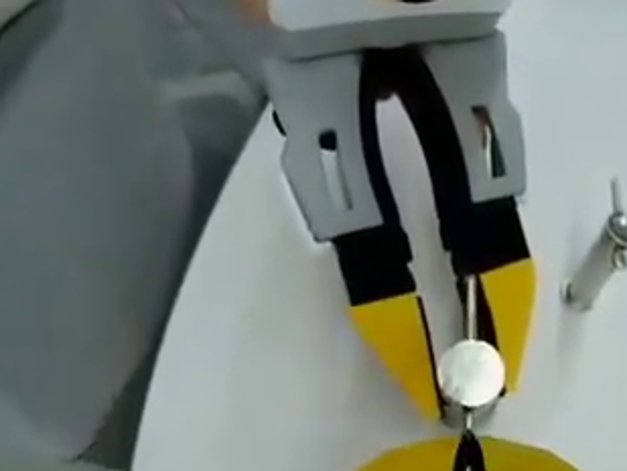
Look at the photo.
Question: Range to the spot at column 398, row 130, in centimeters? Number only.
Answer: 24.5

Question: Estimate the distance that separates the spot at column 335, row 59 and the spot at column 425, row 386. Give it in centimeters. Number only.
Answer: 10.7

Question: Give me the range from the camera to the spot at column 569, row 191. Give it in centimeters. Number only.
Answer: 19.4

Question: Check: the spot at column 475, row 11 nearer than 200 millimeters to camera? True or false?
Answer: true

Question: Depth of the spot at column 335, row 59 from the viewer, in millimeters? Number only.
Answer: 129

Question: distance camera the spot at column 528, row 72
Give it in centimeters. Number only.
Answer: 24.6

